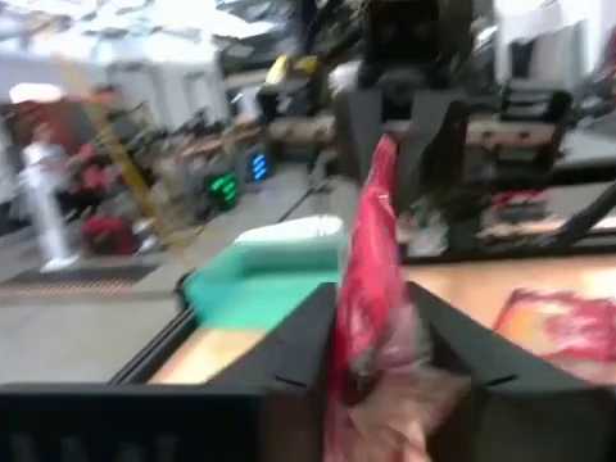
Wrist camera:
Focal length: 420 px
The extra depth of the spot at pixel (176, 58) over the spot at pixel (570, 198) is 4.10 m.
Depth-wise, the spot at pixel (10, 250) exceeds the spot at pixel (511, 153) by 4.42 m.
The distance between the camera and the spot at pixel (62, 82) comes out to 4.74 m.
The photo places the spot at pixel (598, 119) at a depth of 4.23 m.
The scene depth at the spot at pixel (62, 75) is 4.74 m.
